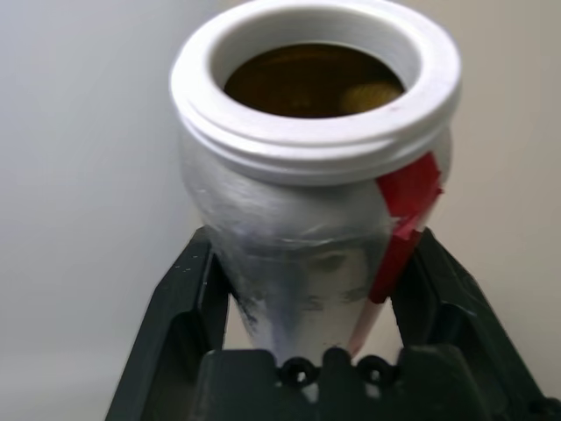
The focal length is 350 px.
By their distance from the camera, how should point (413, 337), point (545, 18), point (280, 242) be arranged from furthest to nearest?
point (545, 18), point (413, 337), point (280, 242)

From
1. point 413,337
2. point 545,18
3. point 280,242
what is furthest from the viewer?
point 545,18

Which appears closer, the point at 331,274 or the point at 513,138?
the point at 331,274

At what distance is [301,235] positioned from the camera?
61mm

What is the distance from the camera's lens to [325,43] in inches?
2.93

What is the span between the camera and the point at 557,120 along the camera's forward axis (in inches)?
7.31

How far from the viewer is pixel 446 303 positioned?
0.075 metres

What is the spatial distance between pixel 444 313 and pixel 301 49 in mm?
66

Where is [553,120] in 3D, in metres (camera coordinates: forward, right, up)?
(0.187, 0.149, 0.050)

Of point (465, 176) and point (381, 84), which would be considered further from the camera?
point (465, 176)

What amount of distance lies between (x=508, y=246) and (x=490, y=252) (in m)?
0.011

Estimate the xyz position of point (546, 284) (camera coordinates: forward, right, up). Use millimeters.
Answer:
(182, 141, -38)

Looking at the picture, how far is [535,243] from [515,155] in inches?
2.07

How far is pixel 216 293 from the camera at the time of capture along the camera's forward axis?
0.092m

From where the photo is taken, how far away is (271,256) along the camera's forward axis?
67 mm

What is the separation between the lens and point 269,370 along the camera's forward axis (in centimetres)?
6.0

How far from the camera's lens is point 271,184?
0.187ft

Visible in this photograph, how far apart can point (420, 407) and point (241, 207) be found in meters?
0.043

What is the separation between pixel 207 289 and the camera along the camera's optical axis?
0.085m

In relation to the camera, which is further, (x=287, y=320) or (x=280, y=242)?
(x=287, y=320)

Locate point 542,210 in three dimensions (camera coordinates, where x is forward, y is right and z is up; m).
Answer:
(0.187, 0.143, 0.001)

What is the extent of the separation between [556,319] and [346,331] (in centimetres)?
14.8

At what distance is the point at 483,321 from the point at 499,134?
0.185 metres
